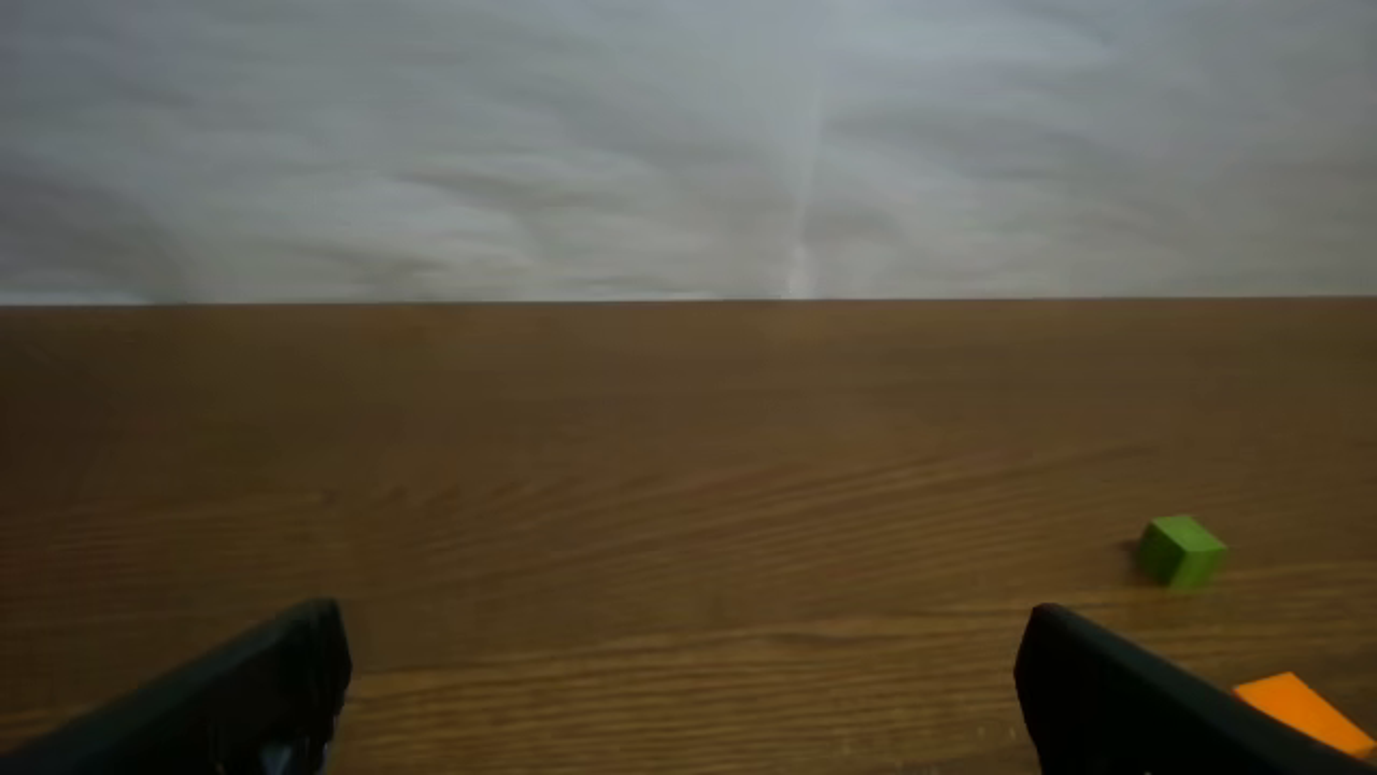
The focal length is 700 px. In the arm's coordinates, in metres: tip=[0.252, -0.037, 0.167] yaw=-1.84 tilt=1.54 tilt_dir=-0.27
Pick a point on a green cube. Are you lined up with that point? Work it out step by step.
Green cube: at (1177, 547)
Going straight down, the gripper lands: below the picture
Error right in the picture: about 0.264 m
Error up in the picture: about 0.231 m
Picture right, in the arm's axes = (cos(yaw), sin(yaw)) = (cos(-1.84), sin(-1.84)) = (-0.266, -0.964)
Picture up, in the arm's axes = (-sin(yaw), cos(yaw)) = (0.964, -0.266)
Move = error right * picture right + error up * picture up = 0.264 * (-0.266, -0.964) + 0.231 * (0.964, -0.266) = (0.152, -0.316) m
New position = tip + move = (0.252, -0.037) + (0.152, -0.316) = (0.404, -0.353) m
Length of the move = sqrt(0.152^2 + (-0.316)^2) = 0.351 m
Lined up (within 0.02 m)? 0.351 >= 0.02, so no
